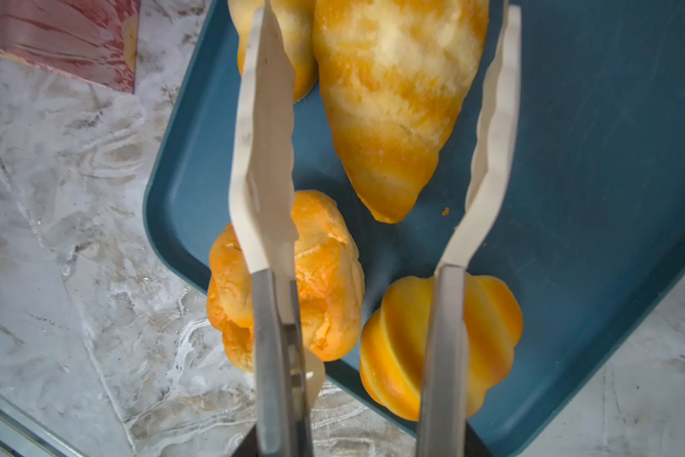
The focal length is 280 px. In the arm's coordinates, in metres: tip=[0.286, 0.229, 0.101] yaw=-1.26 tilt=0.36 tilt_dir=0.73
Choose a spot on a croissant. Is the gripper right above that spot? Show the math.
Croissant: at (396, 100)
Spot straight below the gripper: (377, 346)
Error right in the image ≈ 0.007 m
Error up in the image ≈ 0.101 m
Image right, in the arm's axes = (cos(yaw), sin(yaw)) = (cos(-1.26), sin(-1.26)) = (0.306, -0.952)
Image up, in the arm's axes = (-sin(yaw), cos(yaw)) = (0.952, 0.306)
Move = error right × image right + error up × image up = 0.007 × (0.306, -0.952) + 0.101 × (0.952, 0.306) = (0.098, 0.024) m
Goal = tip + move = (0.286, 0.229) + (0.098, 0.024) = (0.384, 0.253) m
Length of the move = √(0.098² + 0.024²) = 0.101 m
Lined up (within 0.02 m)? 0.101 ≥ 0.02, so no
